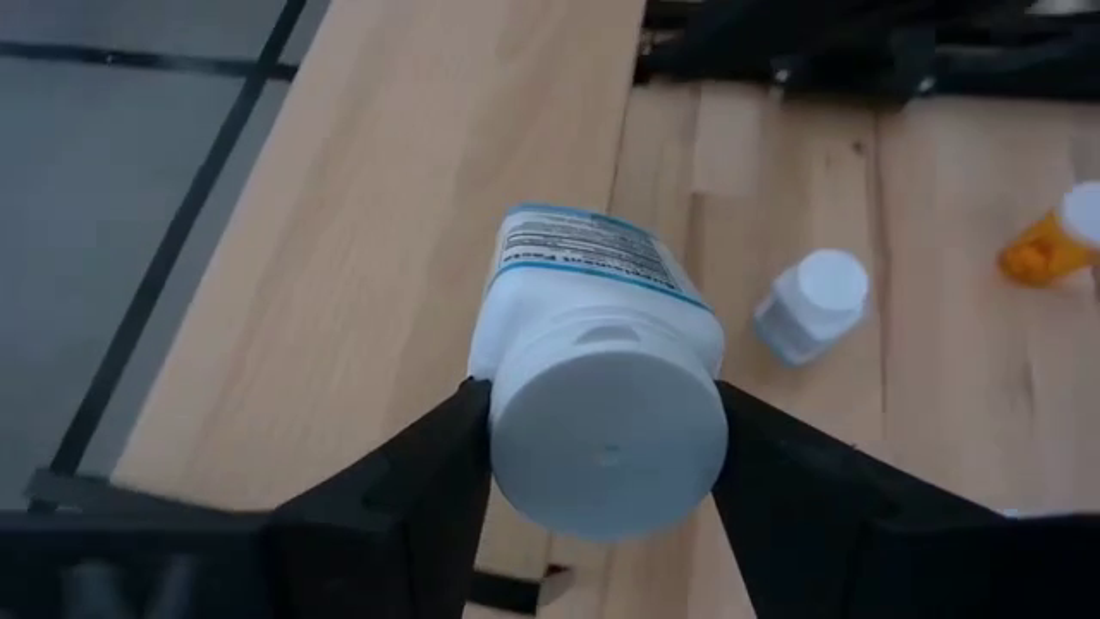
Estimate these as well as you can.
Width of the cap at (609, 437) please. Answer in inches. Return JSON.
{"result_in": 1.5}
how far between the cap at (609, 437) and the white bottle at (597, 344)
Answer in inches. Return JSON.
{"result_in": 0.6}
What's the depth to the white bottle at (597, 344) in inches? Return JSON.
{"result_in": 3.5}
